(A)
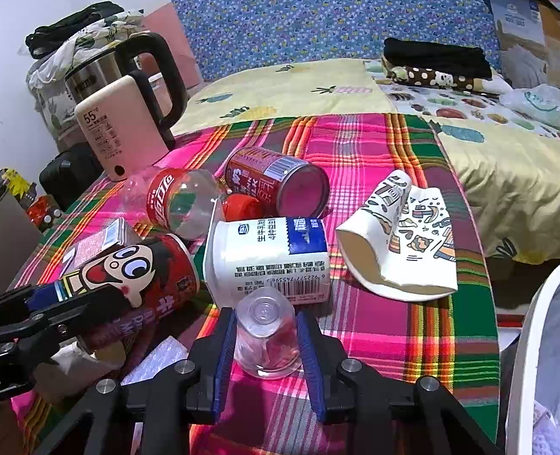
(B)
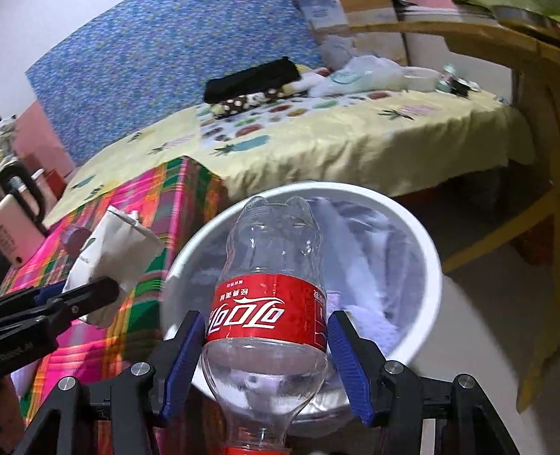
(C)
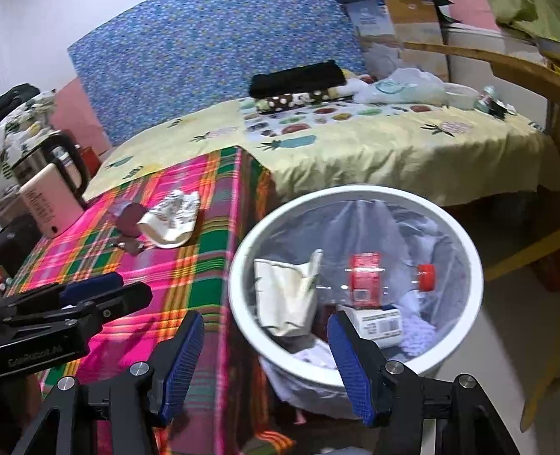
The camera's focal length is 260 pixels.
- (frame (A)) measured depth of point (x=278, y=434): 100 mm
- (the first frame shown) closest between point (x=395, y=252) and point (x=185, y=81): Point (x=395, y=252)
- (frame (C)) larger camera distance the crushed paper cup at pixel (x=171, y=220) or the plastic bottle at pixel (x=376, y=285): The crushed paper cup
